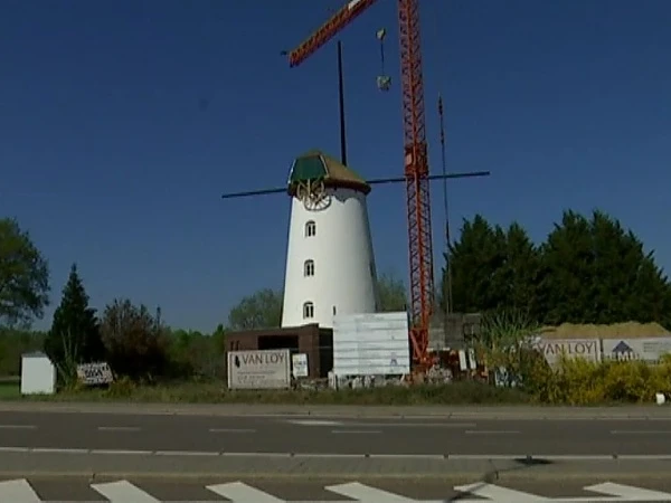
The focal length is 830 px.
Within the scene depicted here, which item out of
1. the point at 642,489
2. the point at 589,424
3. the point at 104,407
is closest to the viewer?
the point at 642,489

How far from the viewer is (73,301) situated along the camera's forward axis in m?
47.4

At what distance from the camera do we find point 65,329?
45.7 meters

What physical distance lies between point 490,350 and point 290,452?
17.9 m

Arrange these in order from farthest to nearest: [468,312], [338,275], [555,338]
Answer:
[468,312], [338,275], [555,338]

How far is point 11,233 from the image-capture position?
7032cm

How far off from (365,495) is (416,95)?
161 ft

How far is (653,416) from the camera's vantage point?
23.9 metres

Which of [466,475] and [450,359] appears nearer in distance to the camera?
[466,475]

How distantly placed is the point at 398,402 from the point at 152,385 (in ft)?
52.9

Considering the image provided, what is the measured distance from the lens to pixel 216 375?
167 ft

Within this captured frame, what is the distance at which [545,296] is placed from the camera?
65379 millimetres

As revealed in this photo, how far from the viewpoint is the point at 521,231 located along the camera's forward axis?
67.4m

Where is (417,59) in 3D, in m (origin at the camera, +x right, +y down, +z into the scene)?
(5.74, -13.42, 58.19)

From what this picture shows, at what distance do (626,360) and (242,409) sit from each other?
45.8 feet

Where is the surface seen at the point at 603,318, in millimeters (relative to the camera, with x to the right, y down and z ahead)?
(20398, 5072, 63852)

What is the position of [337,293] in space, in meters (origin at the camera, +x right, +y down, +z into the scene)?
(0.10, 2.73, 53.94)

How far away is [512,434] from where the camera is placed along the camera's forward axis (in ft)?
60.2

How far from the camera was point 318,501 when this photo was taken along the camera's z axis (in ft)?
33.1

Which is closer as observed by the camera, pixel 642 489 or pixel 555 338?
pixel 642 489

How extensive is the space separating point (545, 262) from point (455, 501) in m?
58.1

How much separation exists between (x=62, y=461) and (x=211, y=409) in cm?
1408
